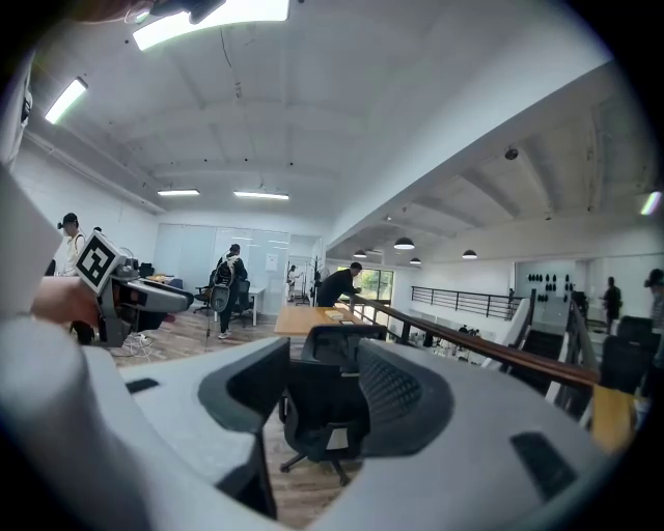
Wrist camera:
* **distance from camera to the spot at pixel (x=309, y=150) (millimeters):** 2790
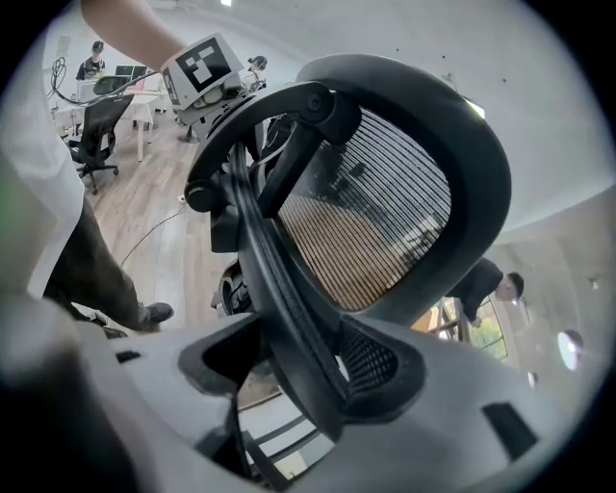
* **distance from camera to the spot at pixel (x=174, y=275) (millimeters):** 825
